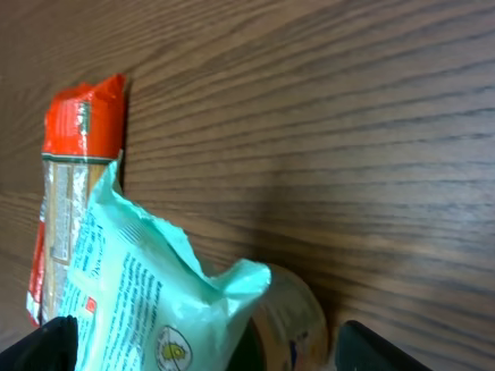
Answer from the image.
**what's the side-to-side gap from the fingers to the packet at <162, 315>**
Left 1.2 centimetres.

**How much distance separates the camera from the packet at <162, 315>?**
9.5 centimetres.

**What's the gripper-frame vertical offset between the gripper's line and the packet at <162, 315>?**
Up 0.5 centimetres.

